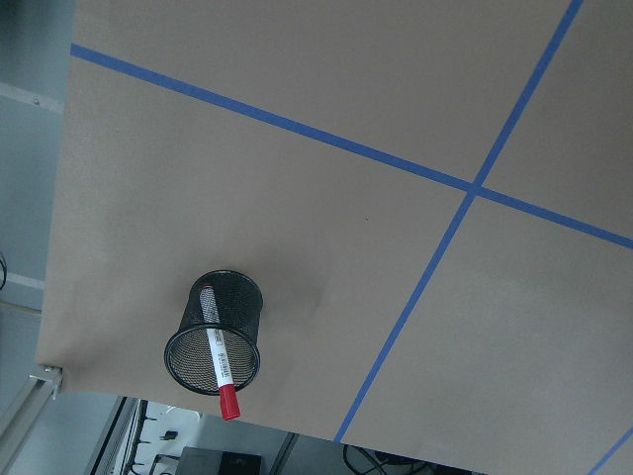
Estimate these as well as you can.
<question>how far away is point x=76, y=330 from the camera in this shot
Report lengths in centimeters.</question>
<answer>53.9</answer>
<question>Determine whether point x=515, y=151 is positioned at a distance of less than 80 cm from the camera.</question>
<answer>yes</answer>
<question>Camera distance of point x=378, y=166? Report lengths in centimeters.</question>
<answer>45.6</answer>
<question>Which is the more faraway one, point x=27, y=48 or point x=198, y=320?</question>
<answer>point x=27, y=48</answer>
<question>Tell which is farther away: point x=434, y=207 or point x=144, y=54.</question>
<answer>point x=434, y=207</answer>
